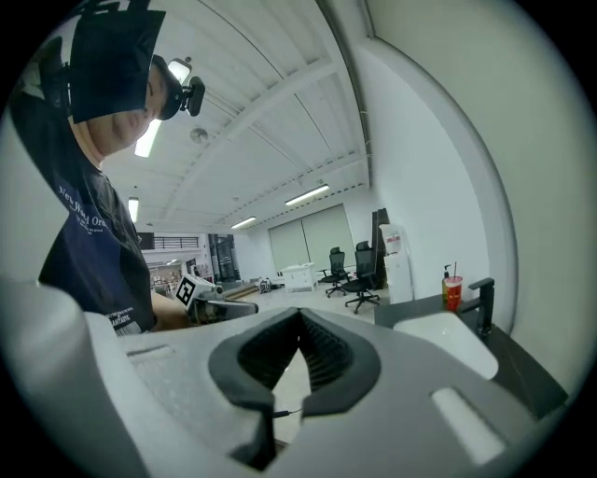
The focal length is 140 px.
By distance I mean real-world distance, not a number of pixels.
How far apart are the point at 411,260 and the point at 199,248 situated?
6.256 m

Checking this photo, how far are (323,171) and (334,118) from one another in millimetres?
1198

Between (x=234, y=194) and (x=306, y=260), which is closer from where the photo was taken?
(x=234, y=194)

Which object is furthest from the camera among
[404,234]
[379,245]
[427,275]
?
[379,245]

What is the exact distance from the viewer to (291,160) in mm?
2346

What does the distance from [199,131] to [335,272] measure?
345.4 centimetres

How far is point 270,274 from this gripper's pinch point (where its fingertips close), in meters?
5.083

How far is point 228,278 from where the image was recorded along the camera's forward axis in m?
4.885

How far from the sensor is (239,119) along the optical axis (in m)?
1.231

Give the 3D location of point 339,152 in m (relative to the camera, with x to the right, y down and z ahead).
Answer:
(0.720, -1.627, 2.337)

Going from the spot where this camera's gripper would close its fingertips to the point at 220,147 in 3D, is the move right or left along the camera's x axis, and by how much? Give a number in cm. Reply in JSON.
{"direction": "left", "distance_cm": 98.8}

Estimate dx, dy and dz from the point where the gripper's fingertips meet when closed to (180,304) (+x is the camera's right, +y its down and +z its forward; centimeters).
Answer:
(-25.5, 8.8, 13.3)

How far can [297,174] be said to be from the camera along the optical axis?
9.305 feet

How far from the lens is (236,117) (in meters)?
1.251

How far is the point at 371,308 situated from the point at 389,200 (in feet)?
6.019

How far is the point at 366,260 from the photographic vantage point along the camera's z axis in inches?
93.13

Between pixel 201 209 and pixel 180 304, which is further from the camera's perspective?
pixel 201 209

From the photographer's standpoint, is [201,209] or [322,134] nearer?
[322,134]

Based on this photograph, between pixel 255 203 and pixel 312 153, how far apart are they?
2.041 metres

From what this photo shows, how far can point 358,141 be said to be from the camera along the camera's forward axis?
184.5 cm

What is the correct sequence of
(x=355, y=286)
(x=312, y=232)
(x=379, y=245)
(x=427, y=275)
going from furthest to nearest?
1. (x=312, y=232)
2. (x=379, y=245)
3. (x=355, y=286)
4. (x=427, y=275)

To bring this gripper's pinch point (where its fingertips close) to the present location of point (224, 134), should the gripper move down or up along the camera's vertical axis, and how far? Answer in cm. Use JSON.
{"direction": "up", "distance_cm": 132.7}

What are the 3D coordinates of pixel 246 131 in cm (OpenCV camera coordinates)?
(-69.6, -142.5, 151.7)

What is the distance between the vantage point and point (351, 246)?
4.183m

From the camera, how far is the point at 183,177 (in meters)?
1.938

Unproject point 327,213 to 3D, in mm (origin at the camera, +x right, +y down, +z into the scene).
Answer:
(881, -863, 4420)

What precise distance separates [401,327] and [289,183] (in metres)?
3.189
